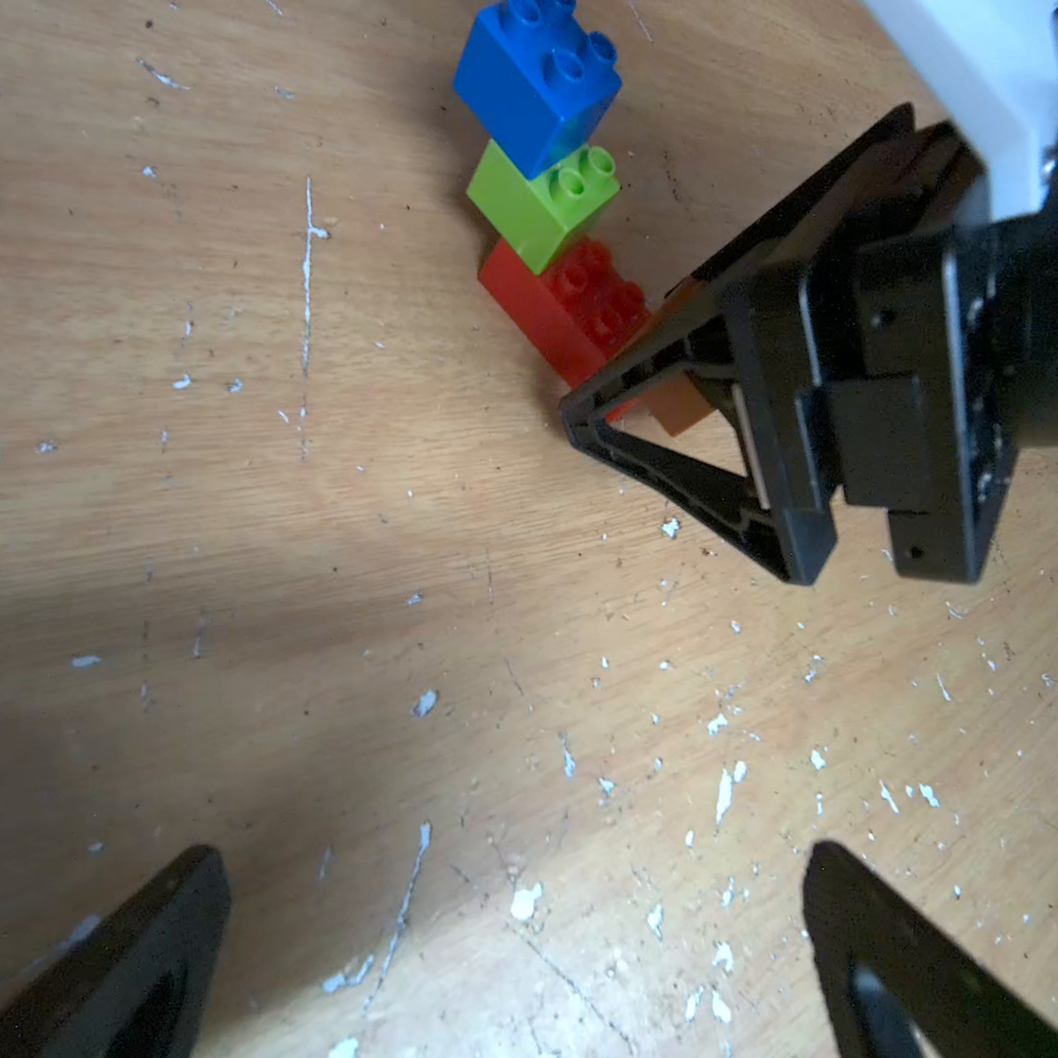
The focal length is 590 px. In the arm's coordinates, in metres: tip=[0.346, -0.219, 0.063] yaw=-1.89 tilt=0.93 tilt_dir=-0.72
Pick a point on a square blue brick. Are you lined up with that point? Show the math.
Square blue brick: at (537, 82)
Going straight down, the gripper lands at: (395, 840)
Offset right in the image ≈ 0.005 m
Offset up in the image ≈ 0.162 m
Image right, in the arm's axes = (cos(yaw), sin(yaw)) = (cos(-1.89), sin(-1.89)) = (-0.314, -0.949)
Image up, in the arm's axes = (-sin(yaw), cos(yaw)) = (0.949, -0.314)
Move = offset right · image right + offset up · image up = 0.005 · (-0.314, -0.949) + 0.162 · (0.949, -0.314) = (0.152, -0.056) m
Target = tip + move = (0.346, -0.219) + (0.152, -0.056) = (0.498, -0.275) m
Length of the move = √(0.152² + (-0.056)²) = 0.162 m
Lined up (within 0.02 m)? 0.162 ≥ 0.02, so no
